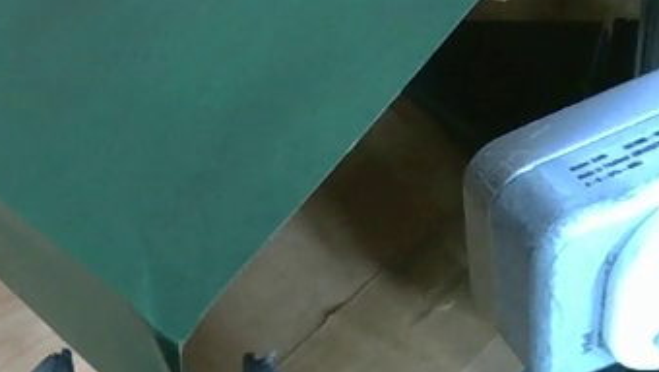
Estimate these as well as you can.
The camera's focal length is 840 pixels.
From the lens, the dark green paper bag located at (142, 51) is about 148 millimeters away.
The z-distance from the camera to pixel (528, 115) is 259 millimeters.
Comparing pixel (33, 326) with pixel (80, 188), the nearer to the camera is pixel (80, 188).
The distance from the camera to pixel (369, 202) is 250 millimeters.
The z-distance from the camera to pixel (221, 332) is 223 millimeters.
The estimated depth of pixel (493, 64) from the camera is 274 millimeters.
The camera is separated from pixel (175, 136) by 133 millimeters.
